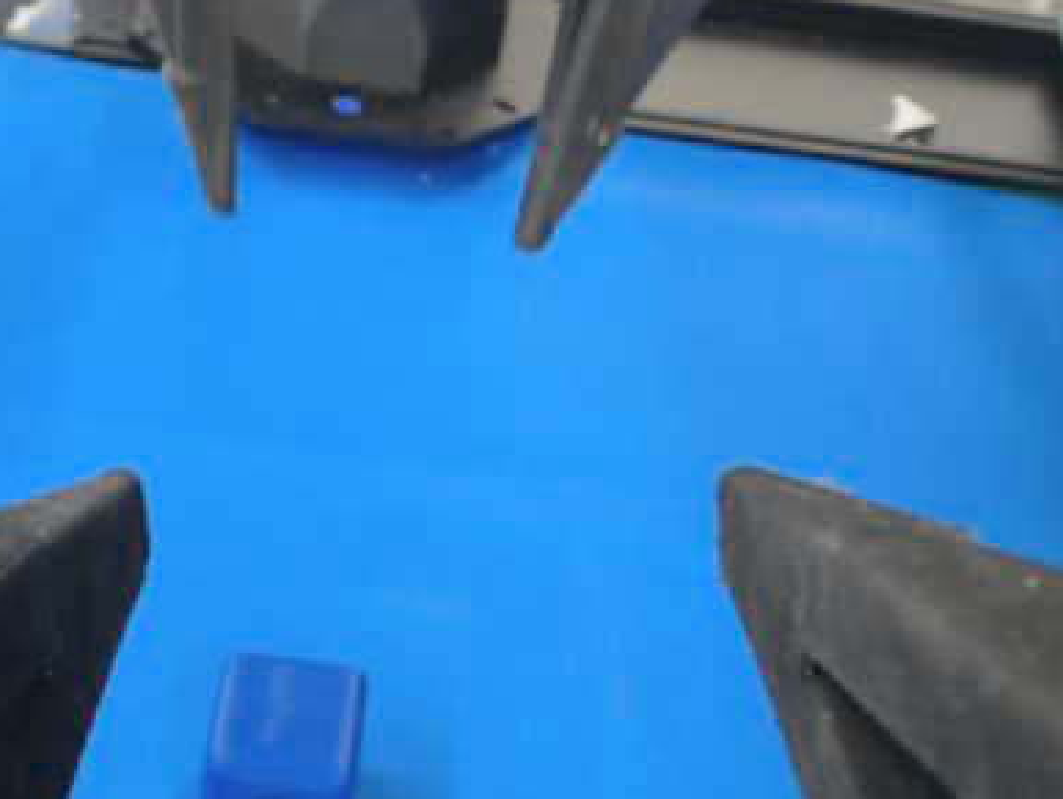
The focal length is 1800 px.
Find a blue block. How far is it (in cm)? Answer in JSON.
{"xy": [285, 742], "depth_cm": 43.4}
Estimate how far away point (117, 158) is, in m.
0.707
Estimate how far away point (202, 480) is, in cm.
57.0
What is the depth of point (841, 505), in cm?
13.6
